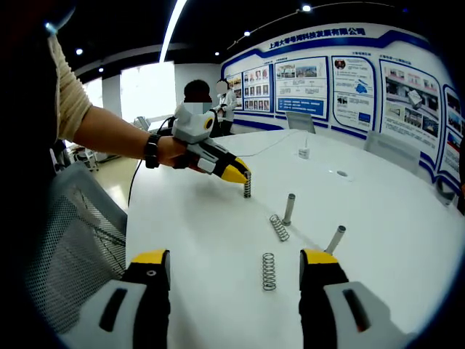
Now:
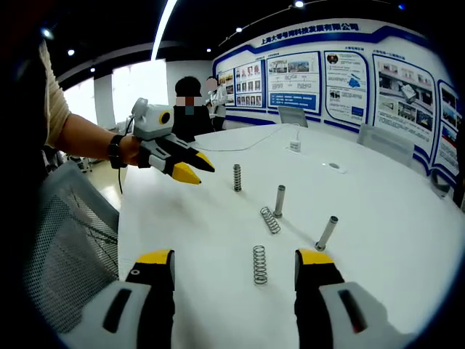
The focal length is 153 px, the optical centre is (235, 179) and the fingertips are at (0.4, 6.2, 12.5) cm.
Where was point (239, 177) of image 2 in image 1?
[249, 184]
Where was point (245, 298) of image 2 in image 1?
[253, 304]
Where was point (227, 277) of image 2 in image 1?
[236, 283]
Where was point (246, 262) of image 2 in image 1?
[255, 268]
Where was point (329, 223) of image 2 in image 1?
[337, 232]
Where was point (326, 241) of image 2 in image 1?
[333, 250]
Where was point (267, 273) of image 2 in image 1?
[276, 280]
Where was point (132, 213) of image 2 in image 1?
[141, 215]
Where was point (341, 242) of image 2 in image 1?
[348, 251]
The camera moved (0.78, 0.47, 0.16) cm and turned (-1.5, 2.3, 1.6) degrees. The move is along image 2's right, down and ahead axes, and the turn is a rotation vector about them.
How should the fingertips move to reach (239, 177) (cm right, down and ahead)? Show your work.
In image 1: (249, 184)
Lens distortion: small
Corrected for the turn = (249, 184) rotated by (1.5, -2.3, -1.6) degrees = (243, 180)
Disparity in x = 243 − 239 = 4 px, too small to triangulate
Depth by eye ≈ 31.2 cm
Right of the camera = (x − centre x) × depth / focal length = (239 − 235) × 31.2 / 153 = 0.8 cm
Down from the camera = (y − centre y) × depth / focal length = (177 − 179) × 31.2 / 153 = -0.4 cm
From the fingertips = (right, down, depth) − fingertips = (0.8, -0.4, 31.2) − (0.4, 6.2, 12.5) = (0.4, -6.6, 18.7) cm
If I closed now, would that point be between the fingertips? no
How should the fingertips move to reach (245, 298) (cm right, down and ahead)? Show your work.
In image 1: (253, 304)
Lens distortion: too large to triangulate
Depth by eye ≈ 13.2 cm
Right of the camera ≈ 1.2 cm
Down from the camera ≈ 13.1 cm
From the fingertips = (right, down, depth) − fingertips = (1.2, 13.1, 13.2) − (0.4, 6.2, 12.5) = (0.8, 6.9, 0.7) cm
If I closed now, would that point be between the fingertips? no
